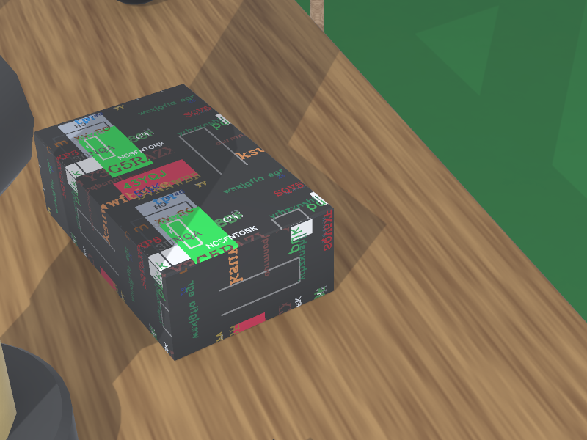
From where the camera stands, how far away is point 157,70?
842 mm

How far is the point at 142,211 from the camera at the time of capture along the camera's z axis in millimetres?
600

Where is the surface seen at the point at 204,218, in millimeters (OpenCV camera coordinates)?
(-46, -1, 594)

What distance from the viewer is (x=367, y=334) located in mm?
604

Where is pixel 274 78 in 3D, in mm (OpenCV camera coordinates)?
(-14, -101, 828)

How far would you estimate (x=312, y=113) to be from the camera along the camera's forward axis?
2.584 ft

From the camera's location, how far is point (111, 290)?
0.64m

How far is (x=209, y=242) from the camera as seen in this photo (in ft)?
1.89

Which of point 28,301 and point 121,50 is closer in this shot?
point 28,301

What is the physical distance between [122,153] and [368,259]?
151 millimetres

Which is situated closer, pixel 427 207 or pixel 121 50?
pixel 427 207

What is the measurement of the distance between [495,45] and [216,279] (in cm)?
183.5

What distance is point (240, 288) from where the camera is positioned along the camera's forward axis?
23.23 inches

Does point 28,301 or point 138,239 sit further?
point 28,301

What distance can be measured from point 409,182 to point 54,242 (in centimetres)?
21.8

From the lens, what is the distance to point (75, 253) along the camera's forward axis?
665mm

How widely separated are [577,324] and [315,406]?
150 mm
